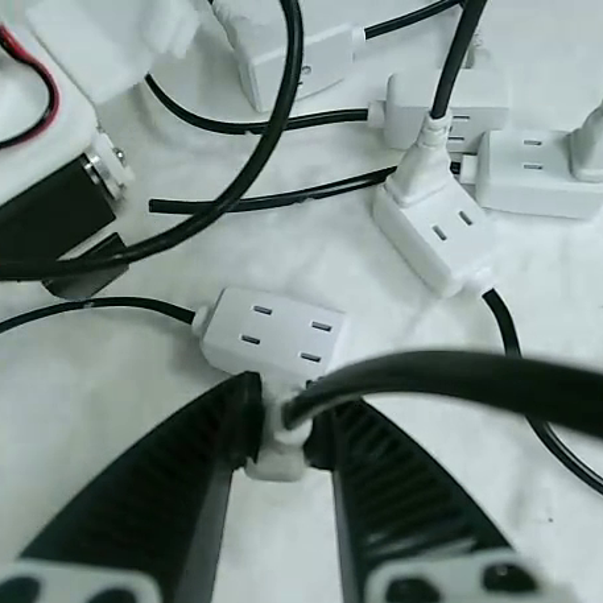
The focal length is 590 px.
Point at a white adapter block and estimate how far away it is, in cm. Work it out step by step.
Position in the image: (520, 170)
Edges: (533, 214), (540, 130)
Span in pixels = sqrt((540 - 533)^2 + (214 - 130)^2) = 84 px
Physical span: about 3.2 cm
Depth = focal length * physical span / span in pixels = 590 * 3.2 / 84 = 22.5 cm
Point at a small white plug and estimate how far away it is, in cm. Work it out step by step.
Position in the image: (429, 218)
Edges: (406, 152), (457, 290)
Span in pixels = sqrt((457 - 406)^2 + (290 - 152)^2) = 147 px
Physical span: about 5.3 cm
Depth = focal length * physical span / span in pixels = 590 * 5.3 / 147 = 21.3 cm
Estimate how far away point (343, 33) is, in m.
0.25
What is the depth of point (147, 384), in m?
0.22
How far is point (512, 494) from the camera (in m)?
0.20
